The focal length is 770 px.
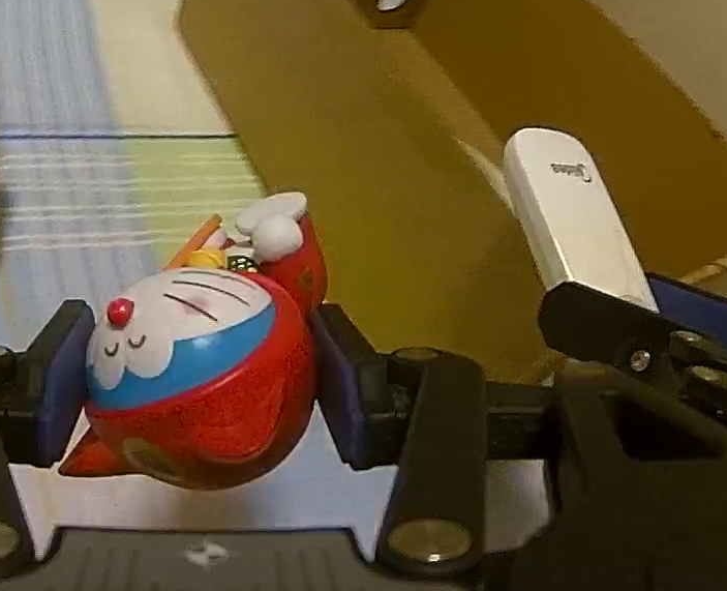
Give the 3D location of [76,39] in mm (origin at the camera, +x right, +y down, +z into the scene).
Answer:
(-175, -155, 431)

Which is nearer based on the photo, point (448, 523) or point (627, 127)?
point (448, 523)

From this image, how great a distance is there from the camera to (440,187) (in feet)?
1.004

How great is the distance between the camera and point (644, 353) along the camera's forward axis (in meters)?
0.180

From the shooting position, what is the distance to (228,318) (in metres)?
0.129

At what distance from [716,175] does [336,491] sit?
0.276m

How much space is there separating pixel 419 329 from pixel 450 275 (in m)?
0.033

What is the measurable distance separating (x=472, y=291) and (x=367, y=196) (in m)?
0.073

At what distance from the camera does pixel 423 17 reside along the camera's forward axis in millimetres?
581

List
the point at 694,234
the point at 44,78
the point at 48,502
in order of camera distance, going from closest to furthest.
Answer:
the point at 48,502, the point at 44,78, the point at 694,234

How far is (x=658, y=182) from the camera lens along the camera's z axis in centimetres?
45.3

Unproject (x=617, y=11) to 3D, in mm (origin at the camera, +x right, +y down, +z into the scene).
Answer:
(371, -373, 991)

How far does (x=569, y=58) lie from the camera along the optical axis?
48.6 cm

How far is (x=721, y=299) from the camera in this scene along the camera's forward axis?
22.0 centimetres

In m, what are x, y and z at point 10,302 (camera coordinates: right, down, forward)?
(-0.153, 0.007, 0.314)

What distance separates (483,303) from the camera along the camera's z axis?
0.987 ft

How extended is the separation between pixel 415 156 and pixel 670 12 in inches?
31.06

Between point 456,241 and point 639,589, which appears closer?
point 639,589

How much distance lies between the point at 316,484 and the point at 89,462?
0.663 ft

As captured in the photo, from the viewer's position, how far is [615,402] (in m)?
0.097

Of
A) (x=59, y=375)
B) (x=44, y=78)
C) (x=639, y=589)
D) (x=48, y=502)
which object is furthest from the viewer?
(x=44, y=78)

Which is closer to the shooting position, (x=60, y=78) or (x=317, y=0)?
(x=317, y=0)

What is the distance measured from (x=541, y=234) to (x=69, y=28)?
349 mm
